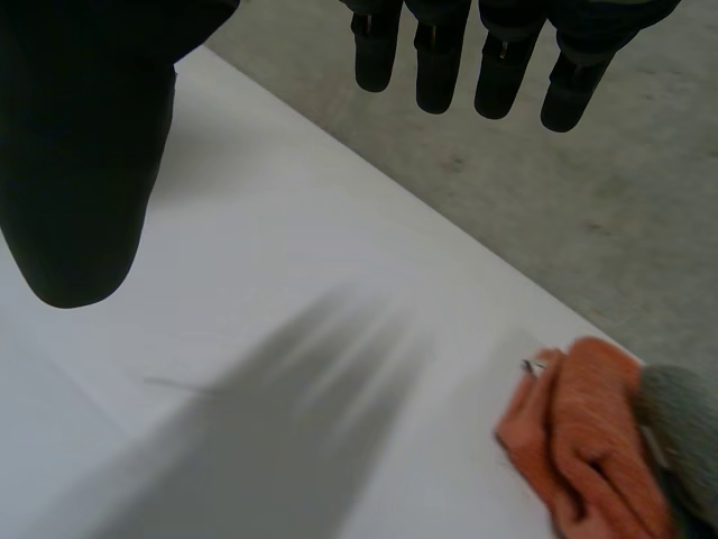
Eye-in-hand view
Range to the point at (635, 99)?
0.522 meters
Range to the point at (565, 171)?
0.575 meters
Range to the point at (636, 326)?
0.592 meters
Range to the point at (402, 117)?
0.645 meters
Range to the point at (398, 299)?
0.393 meters
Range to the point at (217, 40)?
0.736 meters
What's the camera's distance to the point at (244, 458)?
0.206 meters
